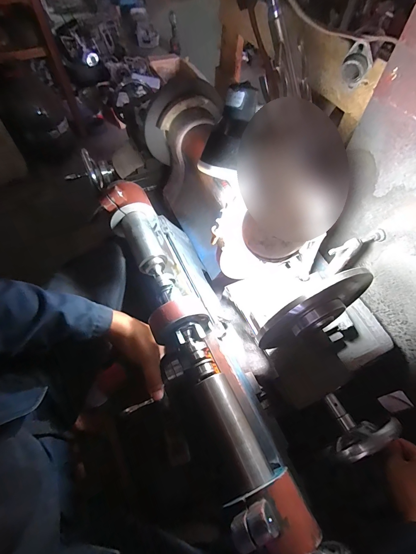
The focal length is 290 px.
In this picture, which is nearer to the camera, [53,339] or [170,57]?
[53,339]

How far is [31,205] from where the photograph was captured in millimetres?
1484

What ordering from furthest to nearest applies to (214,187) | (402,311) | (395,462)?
(402,311)
(214,187)
(395,462)

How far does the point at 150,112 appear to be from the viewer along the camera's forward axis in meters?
0.60

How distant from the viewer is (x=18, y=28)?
137.6 cm

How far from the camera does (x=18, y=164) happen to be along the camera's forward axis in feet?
5.21

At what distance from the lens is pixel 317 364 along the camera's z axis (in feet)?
1.53

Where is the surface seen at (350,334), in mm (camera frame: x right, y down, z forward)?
(293, 119, 602)

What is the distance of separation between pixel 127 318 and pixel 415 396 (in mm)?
675

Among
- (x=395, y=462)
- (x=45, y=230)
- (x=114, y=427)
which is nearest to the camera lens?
(x=395, y=462)

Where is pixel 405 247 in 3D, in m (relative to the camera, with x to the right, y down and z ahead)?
(0.370, -0.055, 0.549)

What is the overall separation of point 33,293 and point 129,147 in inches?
21.50

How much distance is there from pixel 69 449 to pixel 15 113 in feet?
5.35

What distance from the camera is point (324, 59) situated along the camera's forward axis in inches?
23.21

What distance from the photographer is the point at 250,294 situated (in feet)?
1.87

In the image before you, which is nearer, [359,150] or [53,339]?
[53,339]

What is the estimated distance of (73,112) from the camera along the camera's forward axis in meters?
2.01

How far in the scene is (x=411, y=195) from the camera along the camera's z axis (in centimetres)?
50.7

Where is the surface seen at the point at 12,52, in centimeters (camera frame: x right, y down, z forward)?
(-93.9, -107.8, 140.4)

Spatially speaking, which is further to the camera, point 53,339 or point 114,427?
point 114,427

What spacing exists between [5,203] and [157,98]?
126.3 cm

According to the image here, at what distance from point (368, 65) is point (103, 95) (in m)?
1.86

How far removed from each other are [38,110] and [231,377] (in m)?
1.66
